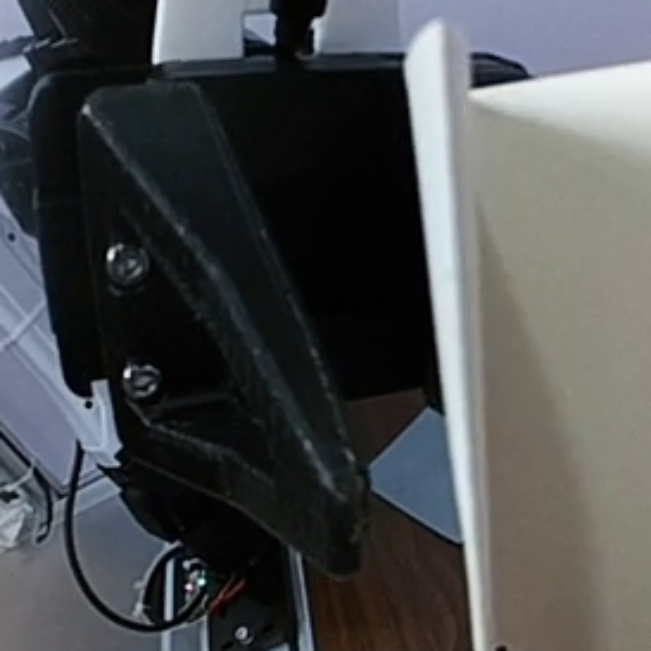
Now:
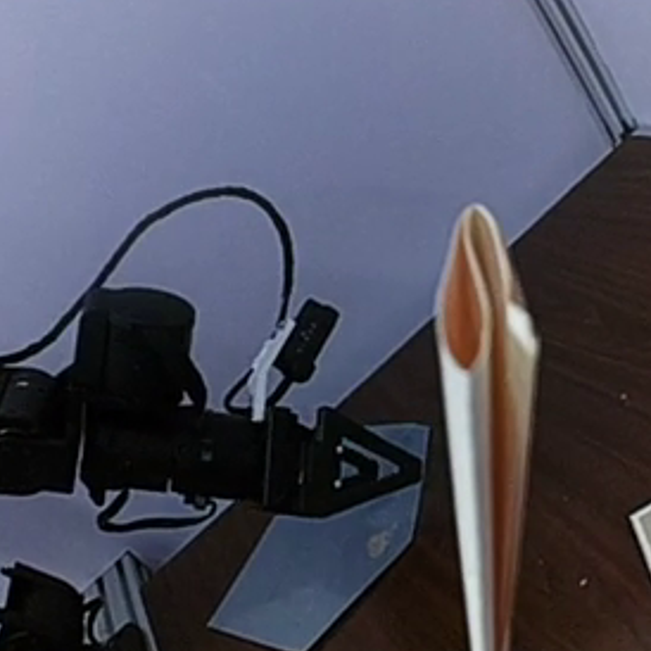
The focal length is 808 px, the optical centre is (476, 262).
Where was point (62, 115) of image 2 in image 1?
out of view
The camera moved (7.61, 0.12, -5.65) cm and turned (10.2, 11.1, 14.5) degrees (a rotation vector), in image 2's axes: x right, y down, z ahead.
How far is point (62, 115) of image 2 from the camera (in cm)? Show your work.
Match in image 1: out of view, so can't triangulate
Depth by eye ≈ 63.7 cm
